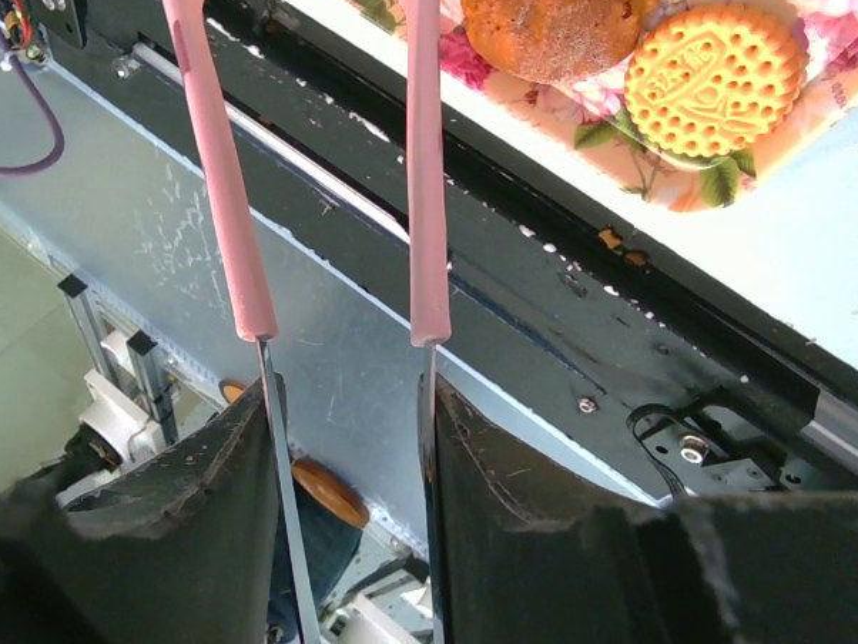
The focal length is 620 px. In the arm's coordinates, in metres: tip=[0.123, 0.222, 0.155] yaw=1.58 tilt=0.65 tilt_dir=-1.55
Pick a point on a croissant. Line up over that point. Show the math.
Croissant: at (556, 10)
Spot straight below the gripper: (596, 98)
Error right in the picture: about -0.014 m
Error up in the picture: about 0.038 m
Picture right, in the arm's axes = (cos(yaw), sin(yaw)) = (cos(1.58), sin(1.58)) = (-0.009, 1.000)
Picture up, in the arm's axes = (-sin(yaw), cos(yaw)) = (-1.000, -0.009)
Move = error right * picture right + error up * picture up = -0.014 * (-0.009, 1.000) + 0.038 * (-1.000, -0.009) = (-0.038, -0.014) m
Target = tip + move = (0.123, 0.222) + (-0.038, -0.014) = (0.085, 0.208) m
Length of the move = sqrt((-0.038)^2 + (-0.014)^2) = 0.040 m
Lined up already (within 0.02 m)? 0.040 >= 0.02, so no
